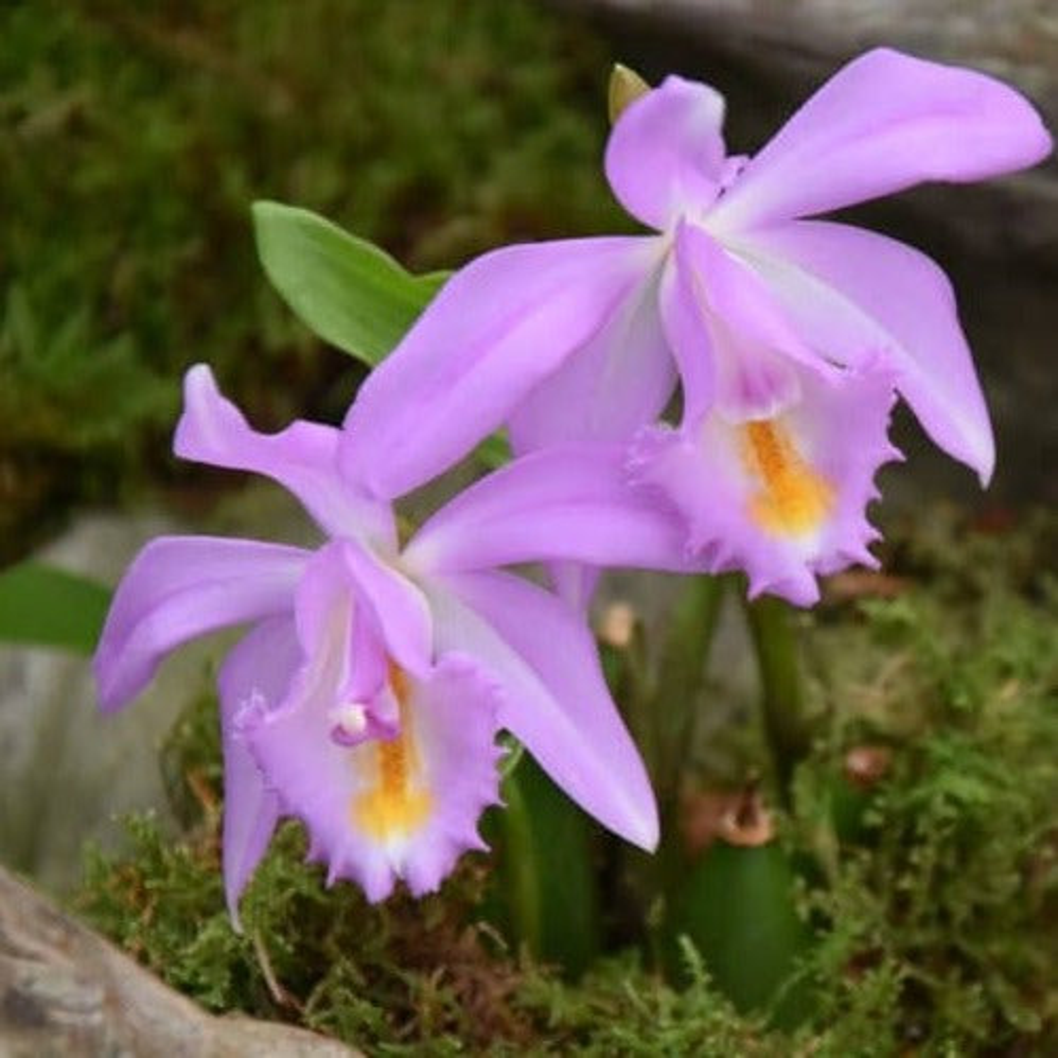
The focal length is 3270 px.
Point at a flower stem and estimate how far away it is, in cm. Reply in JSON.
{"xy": [779, 685], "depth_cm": 46.4}
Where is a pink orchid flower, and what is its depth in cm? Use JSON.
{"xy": [730, 316], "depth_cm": 37.2}
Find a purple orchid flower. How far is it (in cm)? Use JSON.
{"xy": [389, 649], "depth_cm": 37.3}
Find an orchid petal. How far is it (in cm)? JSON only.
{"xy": [885, 138], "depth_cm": 37.4}
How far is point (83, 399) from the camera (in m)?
0.557
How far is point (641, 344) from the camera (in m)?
0.388
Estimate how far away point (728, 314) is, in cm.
37.2
